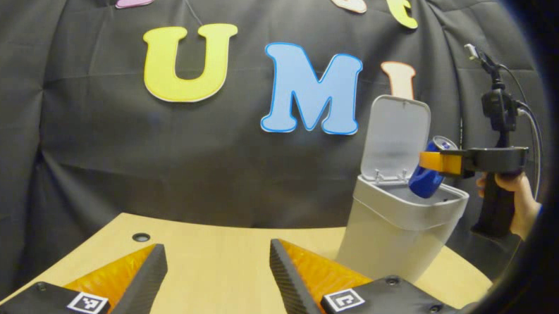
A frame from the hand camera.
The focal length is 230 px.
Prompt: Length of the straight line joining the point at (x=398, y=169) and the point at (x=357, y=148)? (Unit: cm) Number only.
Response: 31.6

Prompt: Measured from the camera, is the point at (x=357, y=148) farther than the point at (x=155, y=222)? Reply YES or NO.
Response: YES

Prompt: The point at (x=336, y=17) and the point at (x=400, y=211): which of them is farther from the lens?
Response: point at (x=336, y=17)

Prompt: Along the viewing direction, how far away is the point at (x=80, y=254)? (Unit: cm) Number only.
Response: 39.6

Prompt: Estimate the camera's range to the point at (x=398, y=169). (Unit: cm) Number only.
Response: 57.3

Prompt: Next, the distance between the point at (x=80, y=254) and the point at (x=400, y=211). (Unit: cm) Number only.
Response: 79.5

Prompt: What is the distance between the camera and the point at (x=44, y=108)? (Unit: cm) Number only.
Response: 54.9

